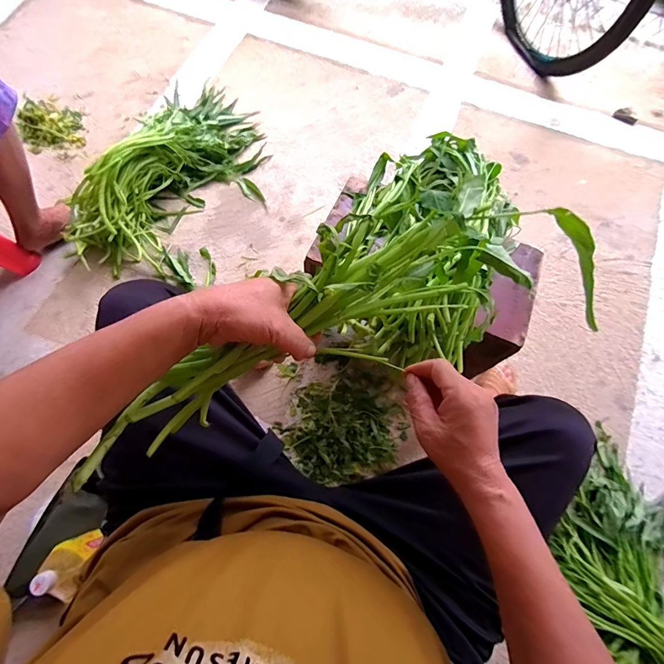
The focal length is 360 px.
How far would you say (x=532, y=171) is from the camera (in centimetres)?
112.2

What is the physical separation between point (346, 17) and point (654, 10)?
3.571 feet

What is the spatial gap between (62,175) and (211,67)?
0.594 metres

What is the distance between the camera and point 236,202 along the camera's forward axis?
1.047 m

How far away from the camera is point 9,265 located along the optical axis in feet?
2.965

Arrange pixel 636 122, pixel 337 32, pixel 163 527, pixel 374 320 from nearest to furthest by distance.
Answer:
pixel 163 527 < pixel 374 320 < pixel 636 122 < pixel 337 32

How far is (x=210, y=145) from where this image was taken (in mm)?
1048

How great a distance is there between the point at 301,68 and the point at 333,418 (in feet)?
3.795

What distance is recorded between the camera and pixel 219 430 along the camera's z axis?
0.426 meters

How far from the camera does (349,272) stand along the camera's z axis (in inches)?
12.80

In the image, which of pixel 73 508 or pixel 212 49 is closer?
pixel 73 508

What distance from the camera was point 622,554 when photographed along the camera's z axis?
776mm

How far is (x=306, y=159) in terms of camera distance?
1.109m

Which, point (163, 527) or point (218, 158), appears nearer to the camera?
point (163, 527)

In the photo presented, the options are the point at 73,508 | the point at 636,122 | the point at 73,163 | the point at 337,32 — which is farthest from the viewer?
the point at 337,32

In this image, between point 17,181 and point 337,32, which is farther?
point 337,32

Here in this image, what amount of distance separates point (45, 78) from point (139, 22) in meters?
0.370

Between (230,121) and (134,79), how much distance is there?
1.220ft

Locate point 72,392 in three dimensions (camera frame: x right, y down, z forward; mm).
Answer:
(-184, 43, 257)

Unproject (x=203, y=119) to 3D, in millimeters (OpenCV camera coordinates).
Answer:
(-379, -628, 1073)

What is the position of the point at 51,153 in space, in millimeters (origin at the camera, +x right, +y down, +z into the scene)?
(-823, -523, 1065)

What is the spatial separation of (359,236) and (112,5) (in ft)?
5.312

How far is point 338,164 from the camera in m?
1.111
